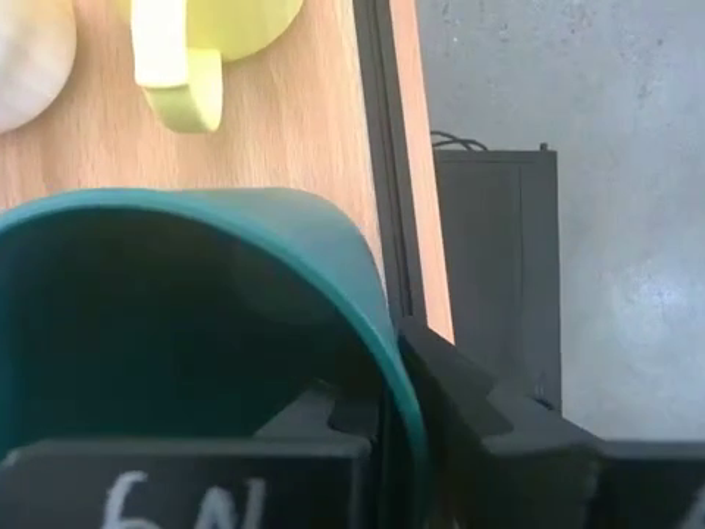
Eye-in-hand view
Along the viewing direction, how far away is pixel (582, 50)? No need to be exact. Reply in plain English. Relative to the camera, pixel (582, 50) sits at a depth of 1096 millimeters.
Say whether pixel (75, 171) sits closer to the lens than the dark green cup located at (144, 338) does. no
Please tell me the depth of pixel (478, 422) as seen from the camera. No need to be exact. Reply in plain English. The camera is separated from pixel (478, 422) by 62 millimeters.
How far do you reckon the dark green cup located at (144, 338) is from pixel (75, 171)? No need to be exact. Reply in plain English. The actual distance between the dark green cup located at (144, 338) and pixel (75, 171) is close to 99 millimeters.
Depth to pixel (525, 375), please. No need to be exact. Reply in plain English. The camera sees pixel (525, 375) at a depth of 726 millimeters.
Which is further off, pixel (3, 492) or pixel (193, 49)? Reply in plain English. When pixel (3, 492) and pixel (193, 49) are compared by camera distance, the farther is pixel (193, 49).
